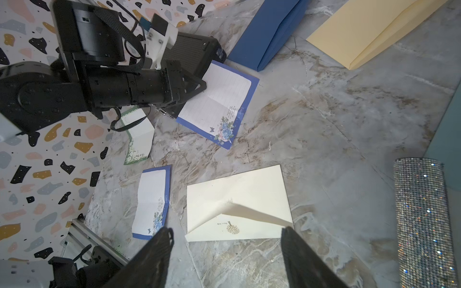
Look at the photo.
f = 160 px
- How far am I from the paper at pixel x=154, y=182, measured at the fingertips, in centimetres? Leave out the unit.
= 39.4
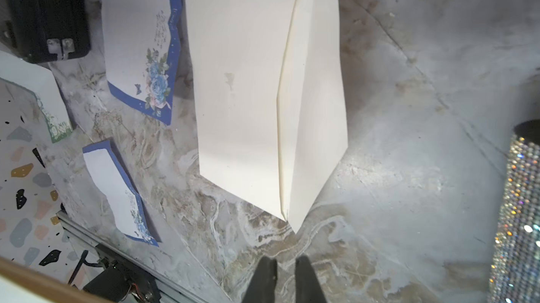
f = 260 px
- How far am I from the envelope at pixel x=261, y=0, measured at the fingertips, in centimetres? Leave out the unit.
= 15.3
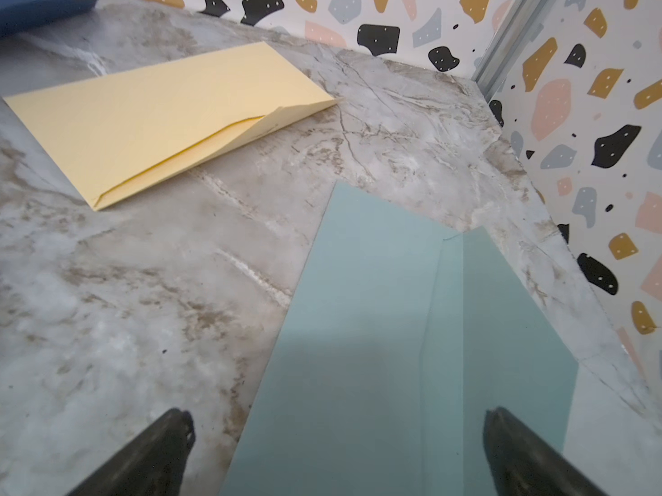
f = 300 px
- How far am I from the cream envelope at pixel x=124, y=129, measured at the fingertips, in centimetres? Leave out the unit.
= 22.8
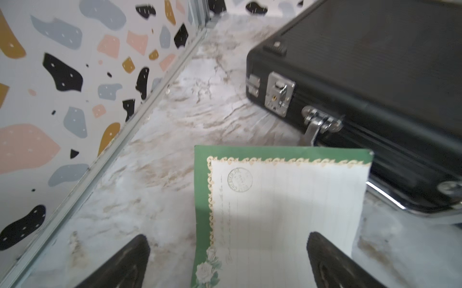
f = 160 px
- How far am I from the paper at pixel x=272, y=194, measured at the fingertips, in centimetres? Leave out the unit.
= 4.1
